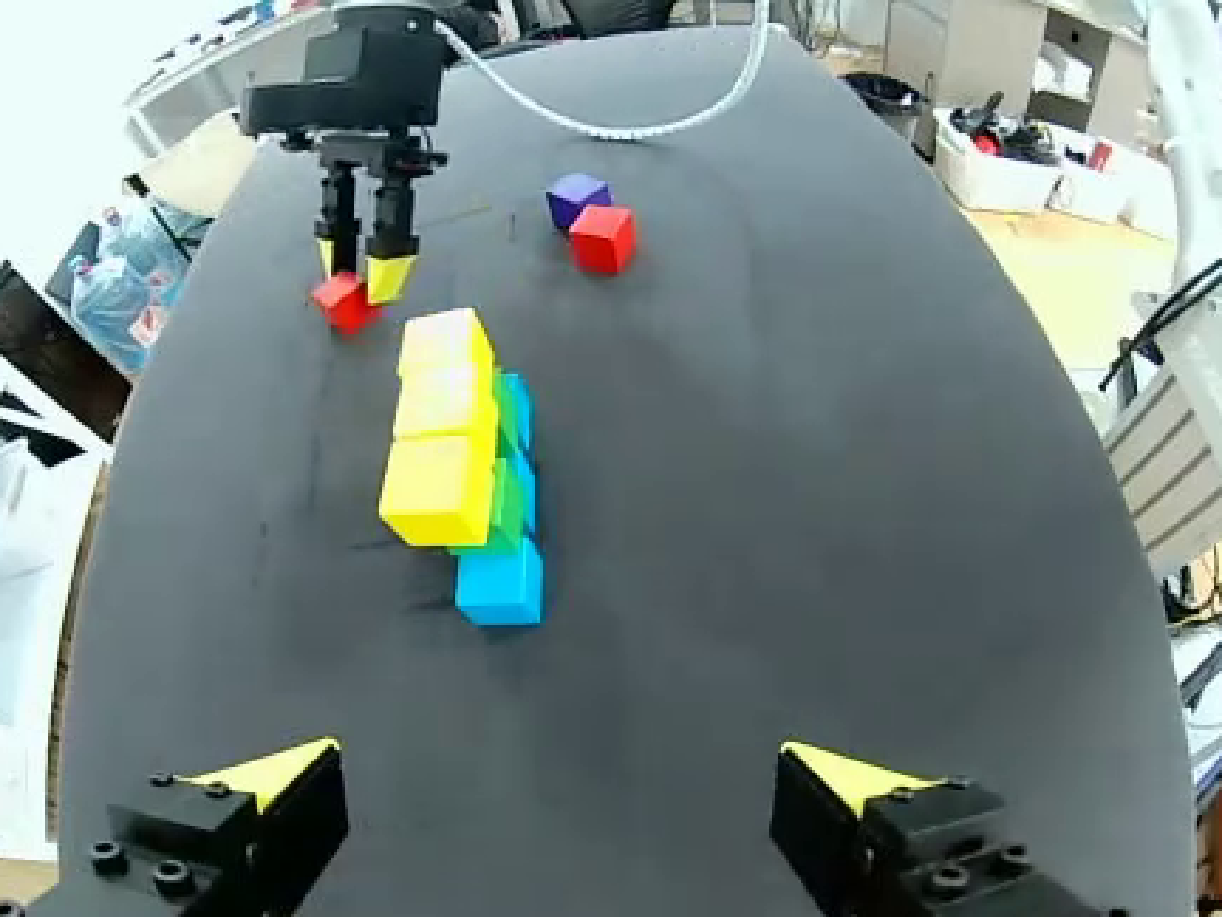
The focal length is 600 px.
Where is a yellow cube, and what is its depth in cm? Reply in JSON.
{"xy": [437, 476], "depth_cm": 19.9}
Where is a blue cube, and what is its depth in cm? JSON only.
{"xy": [502, 584], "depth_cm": 24.1}
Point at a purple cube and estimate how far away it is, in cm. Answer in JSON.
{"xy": [569, 193], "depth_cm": 34.4}
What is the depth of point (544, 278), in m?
0.356
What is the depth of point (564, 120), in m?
0.431
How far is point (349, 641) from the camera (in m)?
0.278
